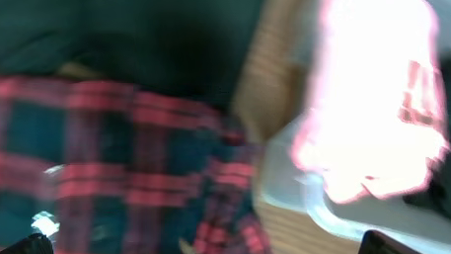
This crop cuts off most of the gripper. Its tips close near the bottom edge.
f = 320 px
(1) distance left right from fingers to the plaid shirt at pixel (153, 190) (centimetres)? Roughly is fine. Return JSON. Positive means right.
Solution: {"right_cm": -4}
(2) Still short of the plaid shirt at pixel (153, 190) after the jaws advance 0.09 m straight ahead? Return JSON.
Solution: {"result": true}
